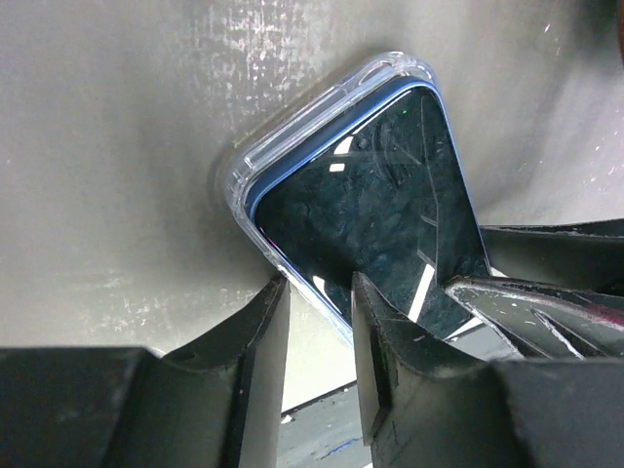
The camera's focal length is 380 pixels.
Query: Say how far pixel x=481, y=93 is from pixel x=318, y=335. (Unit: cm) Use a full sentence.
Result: The distance of pixel x=481, y=93 from pixel x=318, y=335 is about 12.6 centimeters.
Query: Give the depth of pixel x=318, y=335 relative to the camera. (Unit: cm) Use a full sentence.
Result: The camera is separated from pixel x=318, y=335 by 18.1 centimeters.
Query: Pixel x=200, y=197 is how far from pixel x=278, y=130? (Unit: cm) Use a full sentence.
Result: Going straight from pixel x=278, y=130 to pixel x=200, y=197 covers 3.0 centimeters.
